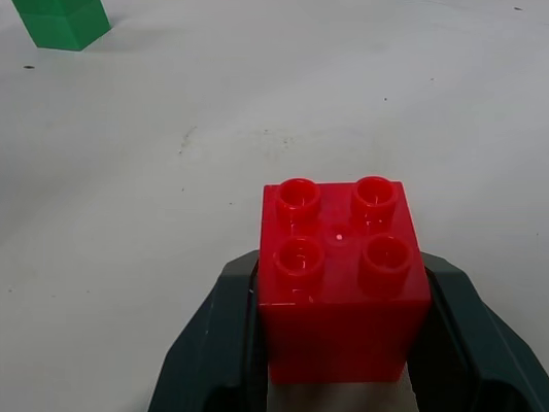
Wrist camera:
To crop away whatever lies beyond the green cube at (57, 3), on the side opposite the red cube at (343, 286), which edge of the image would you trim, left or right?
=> left
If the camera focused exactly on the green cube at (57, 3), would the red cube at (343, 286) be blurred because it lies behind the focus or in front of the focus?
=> in front of the focus
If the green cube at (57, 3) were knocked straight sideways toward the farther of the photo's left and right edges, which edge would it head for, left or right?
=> right
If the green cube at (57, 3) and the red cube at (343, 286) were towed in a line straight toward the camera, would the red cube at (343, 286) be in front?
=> yes
